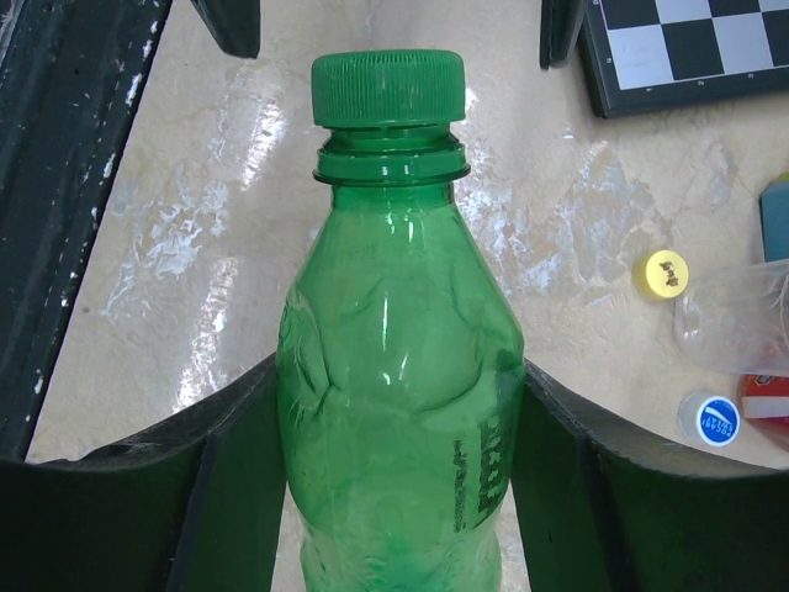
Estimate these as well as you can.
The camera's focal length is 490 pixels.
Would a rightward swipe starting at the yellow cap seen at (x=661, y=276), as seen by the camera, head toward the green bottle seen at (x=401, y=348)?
no
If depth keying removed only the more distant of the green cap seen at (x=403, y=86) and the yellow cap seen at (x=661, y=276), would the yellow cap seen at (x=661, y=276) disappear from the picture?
yes
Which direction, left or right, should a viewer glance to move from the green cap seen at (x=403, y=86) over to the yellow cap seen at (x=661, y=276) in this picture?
right
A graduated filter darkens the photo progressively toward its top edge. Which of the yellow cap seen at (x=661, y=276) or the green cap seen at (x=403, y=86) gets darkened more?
the green cap
